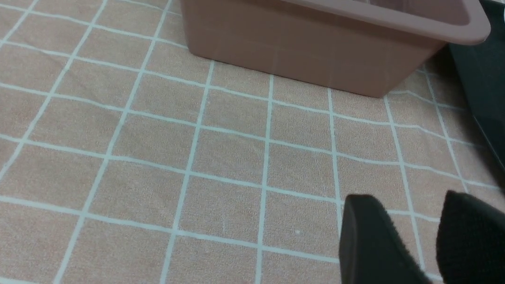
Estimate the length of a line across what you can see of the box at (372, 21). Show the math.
Physical size ≈ 22.7 cm
Endpoints: (184, 21), (488, 21)
Apparent size = 488 - 184 = 304 px
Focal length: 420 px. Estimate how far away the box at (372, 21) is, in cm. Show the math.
Distance from the camera = focal length × physical size / apparent size = 420 × 22.7 / 304 = 31.4 cm
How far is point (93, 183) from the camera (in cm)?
28.0
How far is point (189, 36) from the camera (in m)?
0.352
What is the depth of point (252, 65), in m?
0.376
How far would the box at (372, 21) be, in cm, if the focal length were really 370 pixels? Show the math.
Distance from the camera = focal length × physical size / apparent size = 370 × 22.7 / 304 = 27.6 cm
